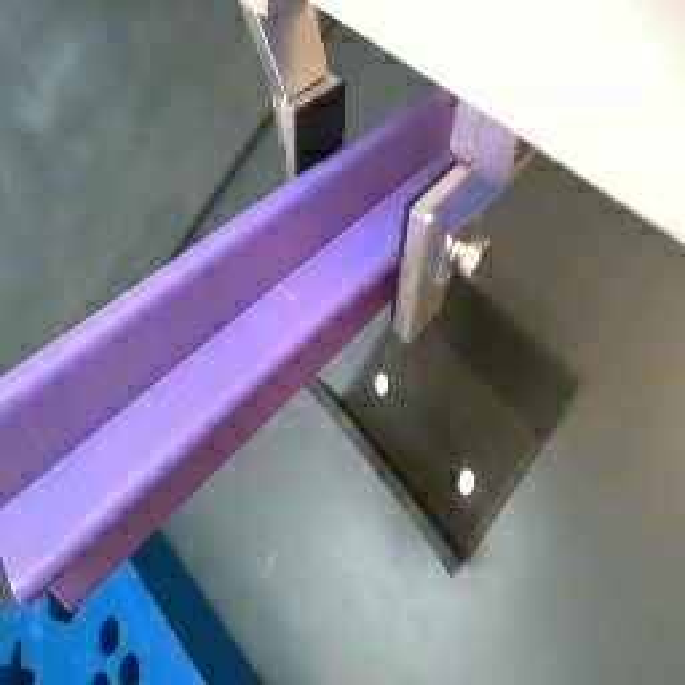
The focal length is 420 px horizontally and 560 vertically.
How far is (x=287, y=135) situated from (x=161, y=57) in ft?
0.987

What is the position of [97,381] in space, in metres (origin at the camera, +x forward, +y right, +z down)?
(0.097, -0.055, 0.006)

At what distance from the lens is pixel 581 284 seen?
0.914 ft

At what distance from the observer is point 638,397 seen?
253mm

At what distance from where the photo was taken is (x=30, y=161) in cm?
36.4

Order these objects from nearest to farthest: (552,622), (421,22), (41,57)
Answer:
1. (421,22)
2. (552,622)
3. (41,57)

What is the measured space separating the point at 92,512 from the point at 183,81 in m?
0.369

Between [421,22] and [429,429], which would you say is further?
[429,429]

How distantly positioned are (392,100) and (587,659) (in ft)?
1.103

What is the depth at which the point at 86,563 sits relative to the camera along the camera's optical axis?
0.306ft

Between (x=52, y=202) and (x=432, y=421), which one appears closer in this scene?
(x=432, y=421)

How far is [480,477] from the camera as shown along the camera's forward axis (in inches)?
10.58

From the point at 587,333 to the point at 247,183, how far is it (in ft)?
1.000

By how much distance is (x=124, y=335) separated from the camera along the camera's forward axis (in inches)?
3.90

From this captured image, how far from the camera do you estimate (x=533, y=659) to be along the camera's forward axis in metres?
0.243

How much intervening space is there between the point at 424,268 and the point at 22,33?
0.402m

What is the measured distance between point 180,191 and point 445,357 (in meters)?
0.275

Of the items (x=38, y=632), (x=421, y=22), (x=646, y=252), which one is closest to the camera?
(x=421, y=22)

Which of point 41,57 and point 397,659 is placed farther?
point 41,57

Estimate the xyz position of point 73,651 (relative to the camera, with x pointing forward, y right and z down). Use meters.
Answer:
(0.299, -0.188, 0.166)

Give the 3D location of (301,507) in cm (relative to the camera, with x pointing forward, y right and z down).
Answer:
(31.5, -2.5, 9.1)

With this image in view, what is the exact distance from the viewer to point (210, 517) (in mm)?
341

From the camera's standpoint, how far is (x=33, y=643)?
1.029 feet
